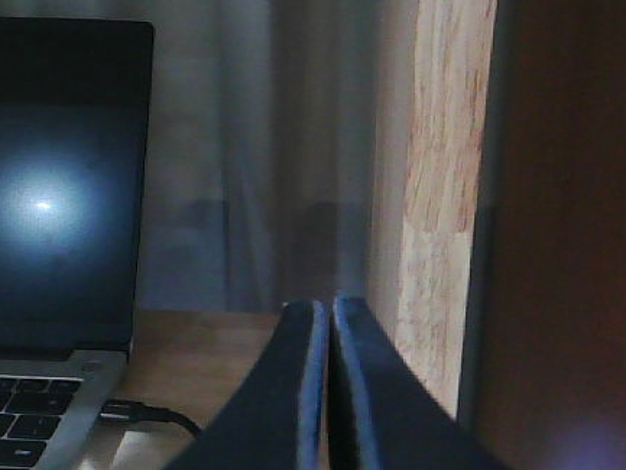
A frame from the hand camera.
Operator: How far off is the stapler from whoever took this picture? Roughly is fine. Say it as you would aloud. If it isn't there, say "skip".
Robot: skip
Operator: depth of the spot at (428, 437)
Roughly is fine. Say it as you would aloud.
Robot: eight centimetres
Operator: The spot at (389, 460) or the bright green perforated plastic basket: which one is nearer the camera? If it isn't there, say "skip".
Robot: skip
Operator: please estimate depth for the laptop
Roughly is fine. Say it as you would aloud. If it isn't there, say "skip".
Robot: forty-nine centimetres
Operator: please estimate depth for the spot at (268, 232)
Roughly is fine. Say it as you would aloud.
Robot: sixty-five centimetres
